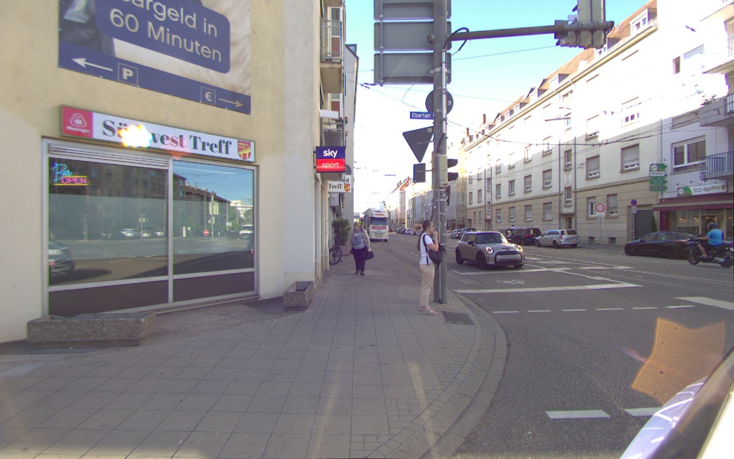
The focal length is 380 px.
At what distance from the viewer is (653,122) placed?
25.6 meters

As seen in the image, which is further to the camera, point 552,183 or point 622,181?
point 552,183

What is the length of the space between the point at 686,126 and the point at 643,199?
17.2 feet

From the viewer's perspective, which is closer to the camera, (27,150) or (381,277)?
(27,150)

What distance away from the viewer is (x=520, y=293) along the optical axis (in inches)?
355

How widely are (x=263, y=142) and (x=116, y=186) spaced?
209 inches

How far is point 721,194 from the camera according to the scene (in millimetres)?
20703

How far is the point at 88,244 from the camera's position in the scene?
5633 millimetres

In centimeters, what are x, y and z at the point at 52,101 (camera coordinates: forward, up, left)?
(524, 164, 427)

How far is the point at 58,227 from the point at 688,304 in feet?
35.2

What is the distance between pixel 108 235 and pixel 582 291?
9759mm

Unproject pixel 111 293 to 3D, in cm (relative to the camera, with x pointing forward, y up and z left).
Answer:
(581, -101, 384)

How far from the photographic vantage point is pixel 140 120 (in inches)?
234

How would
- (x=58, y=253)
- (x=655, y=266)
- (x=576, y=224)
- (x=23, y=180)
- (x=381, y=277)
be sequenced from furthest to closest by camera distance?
(x=576, y=224), (x=655, y=266), (x=381, y=277), (x=58, y=253), (x=23, y=180)

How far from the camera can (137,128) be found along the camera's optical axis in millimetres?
5913

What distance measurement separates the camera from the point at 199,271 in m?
6.79

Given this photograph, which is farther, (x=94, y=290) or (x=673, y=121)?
(x=673, y=121)

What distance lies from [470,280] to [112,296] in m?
9.37

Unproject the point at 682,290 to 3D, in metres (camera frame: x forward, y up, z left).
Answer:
(8.60, -1.43, -7.26)

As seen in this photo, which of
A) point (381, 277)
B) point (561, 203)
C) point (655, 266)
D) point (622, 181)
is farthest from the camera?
point (561, 203)

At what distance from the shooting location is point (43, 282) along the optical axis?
17.0 ft

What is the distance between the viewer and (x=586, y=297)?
8257 millimetres

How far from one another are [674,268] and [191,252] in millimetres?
15032
